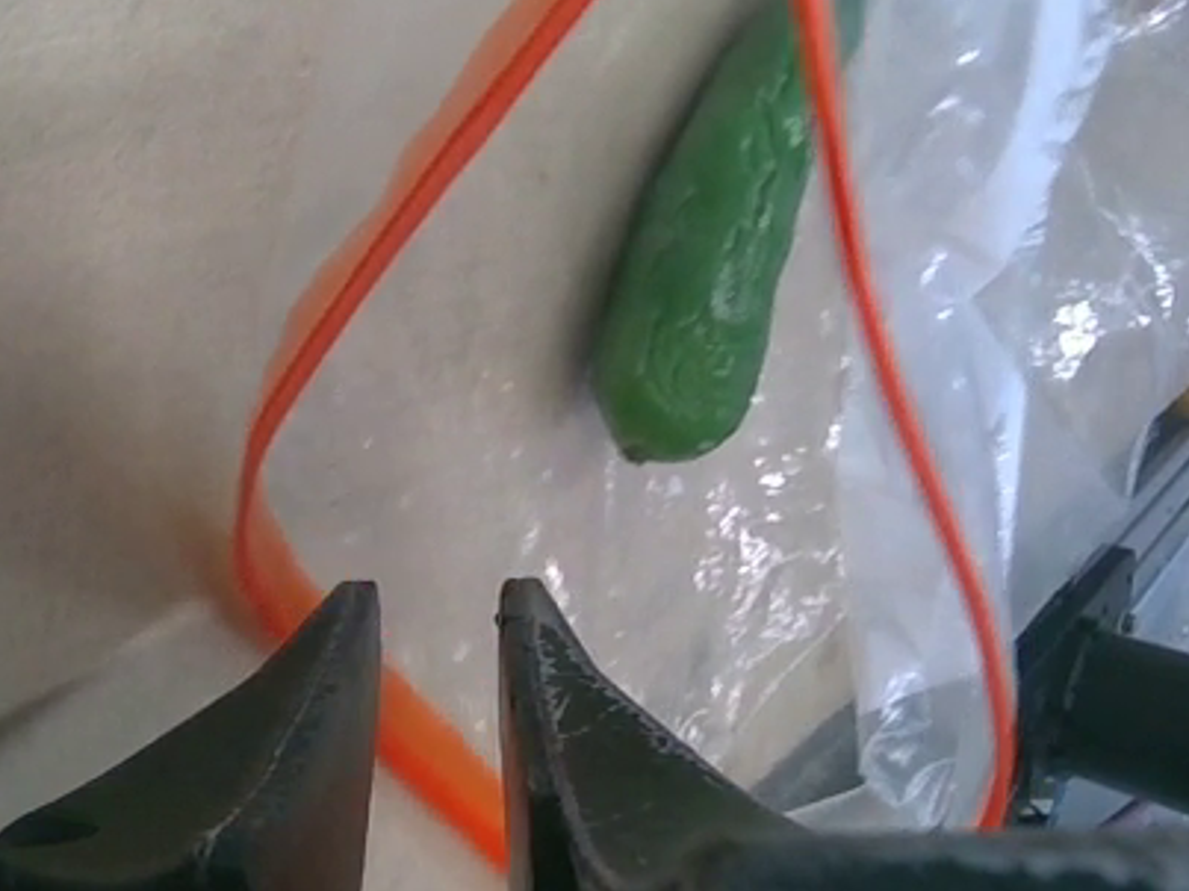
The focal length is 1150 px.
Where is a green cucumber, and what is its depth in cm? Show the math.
Position in the image: (680, 343)
Opposite edges: (639, 207), (789, 250)
Size in pixels = sqrt((789 - 639)^2 + (250 - 207)^2) = 156 px
Actual size: about 2.9 cm
Depth = focal length * actual size / size in pixels = 1150 * 2.9 / 156 = 21.4 cm
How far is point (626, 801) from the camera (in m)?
0.079
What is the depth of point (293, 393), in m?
0.163
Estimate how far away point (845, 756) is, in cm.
35.1
